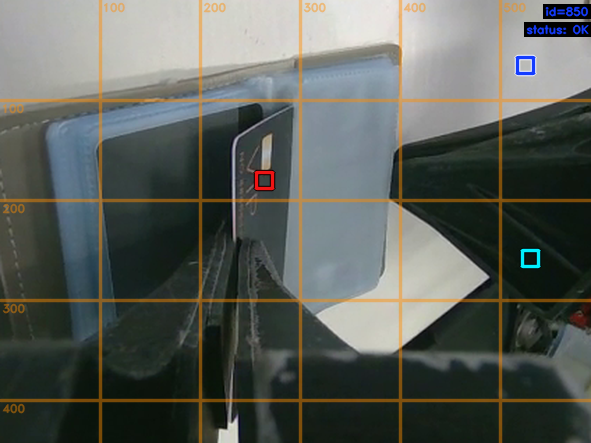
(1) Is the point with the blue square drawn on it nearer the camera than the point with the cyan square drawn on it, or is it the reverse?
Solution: point with the cyan square drawn on it
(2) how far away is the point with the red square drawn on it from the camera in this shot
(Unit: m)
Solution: 0.159
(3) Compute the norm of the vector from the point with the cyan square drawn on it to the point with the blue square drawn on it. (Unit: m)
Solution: 0.143
